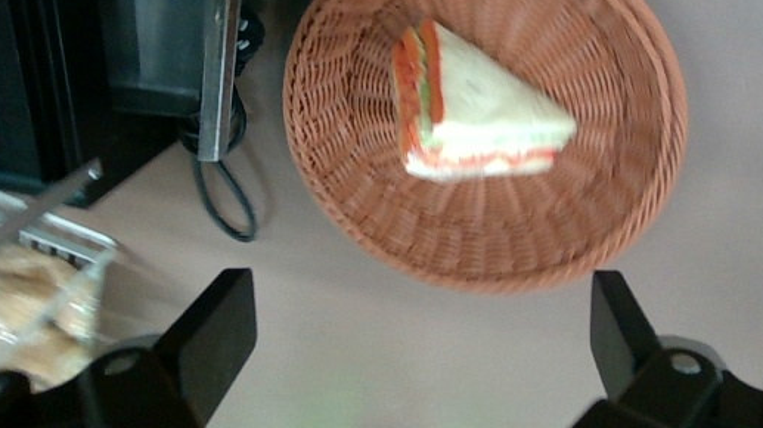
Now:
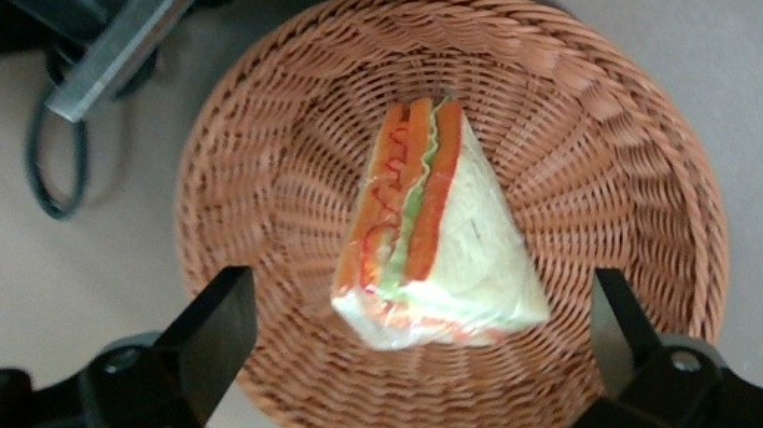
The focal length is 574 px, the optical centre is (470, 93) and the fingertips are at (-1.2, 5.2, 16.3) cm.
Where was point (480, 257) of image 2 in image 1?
[484, 102]
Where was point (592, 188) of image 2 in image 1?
[553, 20]
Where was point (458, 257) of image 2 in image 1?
[465, 107]
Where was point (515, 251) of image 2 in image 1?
[517, 89]
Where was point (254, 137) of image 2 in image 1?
[326, 117]
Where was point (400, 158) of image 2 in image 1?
[409, 72]
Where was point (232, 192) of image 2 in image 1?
[334, 159]
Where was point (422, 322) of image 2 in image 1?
[477, 161]
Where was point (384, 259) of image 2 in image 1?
[419, 128]
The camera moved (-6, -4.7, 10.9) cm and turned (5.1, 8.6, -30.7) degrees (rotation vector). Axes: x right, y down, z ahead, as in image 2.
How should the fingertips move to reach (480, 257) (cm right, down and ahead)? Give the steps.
Match in image 1: (484, 102)
Lens distortion: small
Corrected for the turn = (484, 102) rotated by (-5.1, -8.6, 30.7) degrees = (381, 134)
Parallax in y = 134 - 257 = -123 px
Pixels from centre = 134 - 93 = 41 px
Depth = (focal length * move down - pixels from centre * move ahead) / parallax = (574 * (-4.7) - 41 * 10.9) / (-123) = (-2697.8 - 446.9) / (-123) = -3144.7 / (-123) = 25.6 cm
Right of the camera = (x - centre x) * depth / focal length = (480 - 470) * 25.6 / 574 = 0.4 cm
Down from the camera = (y - centre y) * depth / focal length = (257 - 93) * 25.6 / 574 = 7.3 cm
Offset = (right, down, depth) - fingertips = (0.4, 7.3, 25.6) - (-1.2, 5.2, 16.3) = (1.6, 2.1, 9.3) cm
Would closing now pinch that exact spot? no
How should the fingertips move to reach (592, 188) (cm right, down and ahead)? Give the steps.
Match in image 1: (553, 20)
Lens distortion: small
Corrected for the turn = (553, 20) rotated by (-5.1, -8.6, 30.7) degrees = (482, 99)
Parallax in x = 482 - 592 = -110 px
Pixels from centre = 482 - 470 = 12 px
Depth = (focal length * move right - pixels from centre * move ahead) / parallax = (574 * (-6) - 12 * 10.9) / (-110) = (-3444 - 130.8) / (-110) = -3574.8 / (-110) = 32.5 cm
Right of the camera = (x - centre x) * depth / focal length = (592 - 470) * 32.5 / 574 = 6.9 cm
Down from the camera = (y - centre y) * depth / focal length = (188 - 93) * 32.5 / 574 = 5.4 cm
Offset = (right, down, depth) - fingertips = (6.9, 5.4, 32.5) - (-1.2, 5.2, 16.3) = (8.1, 0.2, 16.2) cm
Would closing now pinch that exact spot? no
